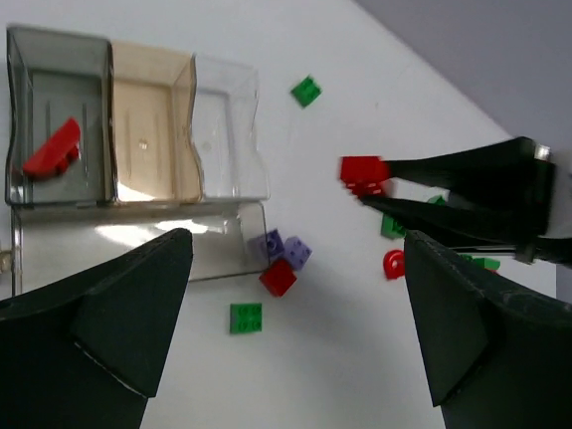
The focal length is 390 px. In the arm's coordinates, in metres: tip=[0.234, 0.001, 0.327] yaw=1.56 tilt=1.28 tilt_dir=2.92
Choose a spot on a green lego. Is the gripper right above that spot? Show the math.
Green lego: at (307, 91)
Spot straight below the gripper: (127, 290)
Gap right in the picture ≈ 0.194 m
Gap up in the picture ≈ 0.286 m
Picture right, in the arm's axes = (cos(yaw), sin(yaw)) = (cos(1.56), sin(1.56)) = (0.011, 1.000)
Picture up, in the arm's axes = (-sin(yaw), cos(yaw)) = (-1.000, 0.011)
Move = gap right × picture right + gap up × picture up = 0.194 × (0.011, 1.000) + 0.286 × (-1.000, 0.011) = (-0.284, 0.197) m
Goal = tip + move = (0.234, 0.001) + (-0.284, 0.197) = (-0.050, 0.198) m
Distance to move = √((-0.284)² + 0.197²) = 0.346 m
Lined up (within 0.02 m)? 0.346 ≥ 0.02, so no
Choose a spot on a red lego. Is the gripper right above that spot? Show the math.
Red lego: at (51, 160)
Spot straight below the gripper: (127, 290)
Gap right in the picture ≈ -0.088 m
Gap up in the picture ≈ 0.107 m
Picture right, in the arm's axes = (cos(yaw), sin(yaw)) = (cos(1.56), sin(1.56)) = (0.011, 1.000)
Picture up, in the arm's axes = (-sin(yaw), cos(yaw)) = (-1.000, 0.011)
Move = gap right × picture right + gap up × picture up = -0.088 × (0.011, 1.000) + 0.107 × (-1.000, 0.011) = (-0.108, -0.087) m
Goal = tip + move = (0.234, 0.001) + (-0.108, -0.087) = (0.126, -0.086) m
Distance to move = √((-0.108)² + (-0.087)²) = 0.139 m
Lined up (within 0.02 m)? 0.139 ≥ 0.02, so no
